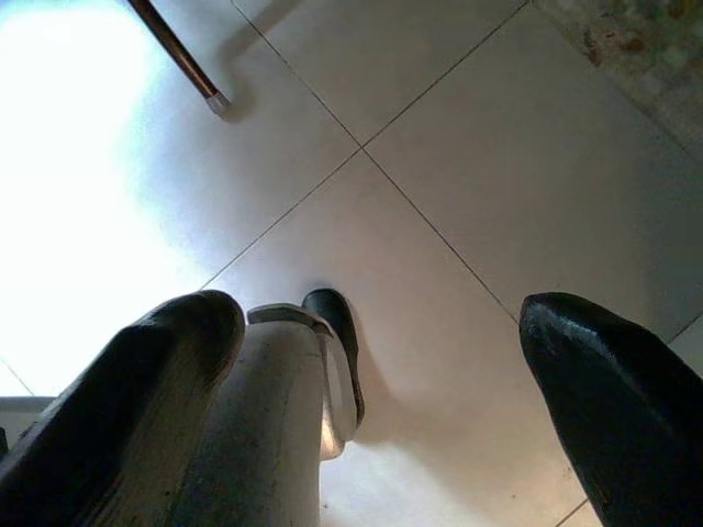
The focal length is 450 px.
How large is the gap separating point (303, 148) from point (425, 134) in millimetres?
177

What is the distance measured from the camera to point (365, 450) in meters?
0.633

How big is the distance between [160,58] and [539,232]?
60.6 cm

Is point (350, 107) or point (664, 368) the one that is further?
point (350, 107)

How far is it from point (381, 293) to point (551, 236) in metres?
0.260

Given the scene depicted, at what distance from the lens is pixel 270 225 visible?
634mm

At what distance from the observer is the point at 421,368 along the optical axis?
0.632 m

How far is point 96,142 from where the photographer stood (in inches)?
25.24

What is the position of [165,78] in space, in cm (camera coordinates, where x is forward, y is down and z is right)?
(63.4, -27.4, -27.3)

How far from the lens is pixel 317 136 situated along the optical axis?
0.632m

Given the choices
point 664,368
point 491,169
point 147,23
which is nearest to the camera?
point 664,368

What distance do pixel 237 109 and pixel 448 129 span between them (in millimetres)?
307

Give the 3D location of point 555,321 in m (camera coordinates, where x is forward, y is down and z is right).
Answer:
(0.084, 0.011, 0.039)

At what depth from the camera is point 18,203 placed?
25.61 inches

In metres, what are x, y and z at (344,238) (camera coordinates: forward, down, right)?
(0.632, -0.038, -0.012)

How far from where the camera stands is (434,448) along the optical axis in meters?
0.633

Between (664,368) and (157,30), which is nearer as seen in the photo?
(664,368)

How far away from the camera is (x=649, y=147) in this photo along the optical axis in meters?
0.638

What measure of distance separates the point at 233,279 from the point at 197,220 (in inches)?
4.00

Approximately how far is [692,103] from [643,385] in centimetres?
77.7

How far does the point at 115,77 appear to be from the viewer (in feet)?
2.089

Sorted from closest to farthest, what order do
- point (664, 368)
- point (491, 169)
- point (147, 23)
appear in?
point (664, 368) → point (147, 23) → point (491, 169)
